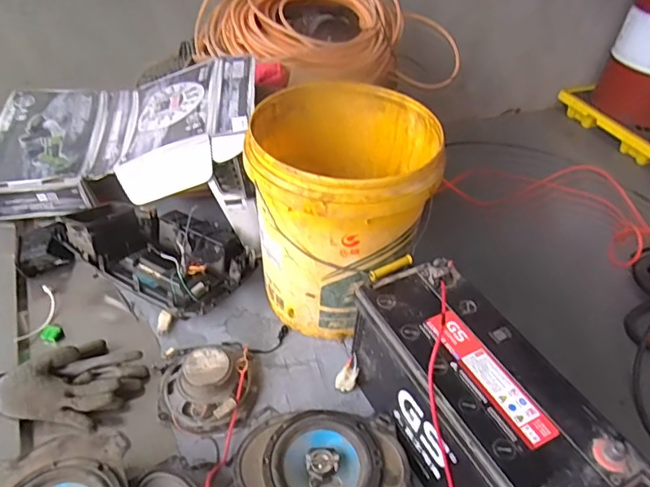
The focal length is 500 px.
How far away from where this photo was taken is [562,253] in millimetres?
1840

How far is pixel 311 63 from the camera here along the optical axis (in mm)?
1360

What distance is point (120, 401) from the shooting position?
78.0 cm

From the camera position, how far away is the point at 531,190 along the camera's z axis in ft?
6.40

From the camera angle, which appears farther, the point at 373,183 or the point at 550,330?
the point at 550,330

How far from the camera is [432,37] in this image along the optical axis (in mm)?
1451

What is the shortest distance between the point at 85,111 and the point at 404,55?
36.09 inches

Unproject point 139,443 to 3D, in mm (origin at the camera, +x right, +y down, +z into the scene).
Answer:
(-284, 307, 759)

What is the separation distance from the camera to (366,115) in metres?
0.84

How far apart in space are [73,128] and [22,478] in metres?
0.70

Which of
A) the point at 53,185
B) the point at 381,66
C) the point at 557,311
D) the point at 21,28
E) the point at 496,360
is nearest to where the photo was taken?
the point at 496,360

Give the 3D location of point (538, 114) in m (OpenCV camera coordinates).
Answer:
(0.923, -0.557, 2.145)

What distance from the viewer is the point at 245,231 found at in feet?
3.25

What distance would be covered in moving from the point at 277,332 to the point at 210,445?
0.739 ft

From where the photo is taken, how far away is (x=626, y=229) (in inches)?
68.27

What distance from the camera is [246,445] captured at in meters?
0.70

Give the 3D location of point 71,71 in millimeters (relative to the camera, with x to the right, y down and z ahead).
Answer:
(-900, -612, 1756)

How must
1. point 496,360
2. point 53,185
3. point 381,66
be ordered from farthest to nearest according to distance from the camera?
point 381,66, point 53,185, point 496,360

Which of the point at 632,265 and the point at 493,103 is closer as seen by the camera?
the point at 632,265

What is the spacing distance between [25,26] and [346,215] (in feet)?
4.95

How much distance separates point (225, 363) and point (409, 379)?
297mm

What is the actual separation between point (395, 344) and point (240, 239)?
444 mm

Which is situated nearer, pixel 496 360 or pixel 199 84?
pixel 496 360
